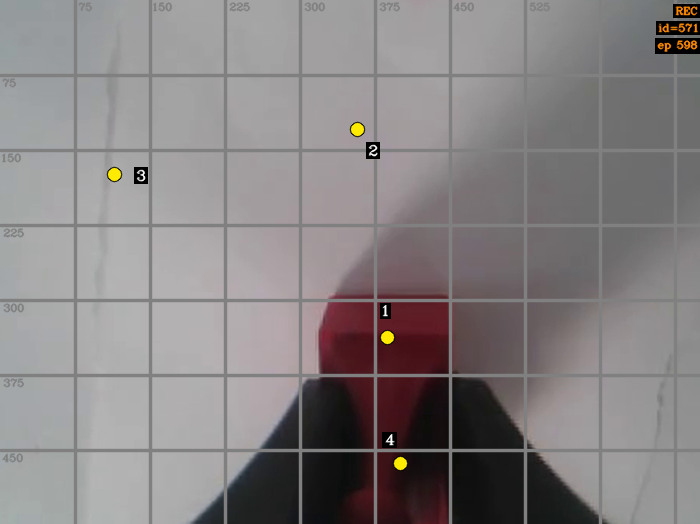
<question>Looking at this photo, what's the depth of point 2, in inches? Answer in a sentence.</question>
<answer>Its depth is about 4.9 inches.</answer>
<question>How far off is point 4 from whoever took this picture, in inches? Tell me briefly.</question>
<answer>Looks like 4.0 inches.</answer>
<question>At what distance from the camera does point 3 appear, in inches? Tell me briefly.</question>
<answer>Somewhere near 5.2 inches.</answer>
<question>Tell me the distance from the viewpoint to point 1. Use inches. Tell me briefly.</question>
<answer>Estimated at 4.4 inches.</answer>
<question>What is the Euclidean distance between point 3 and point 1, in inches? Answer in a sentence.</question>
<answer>They're about 2.2 inches apart.</answer>
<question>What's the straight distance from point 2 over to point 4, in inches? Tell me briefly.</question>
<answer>About 2.1 inches, straight-line.</answer>
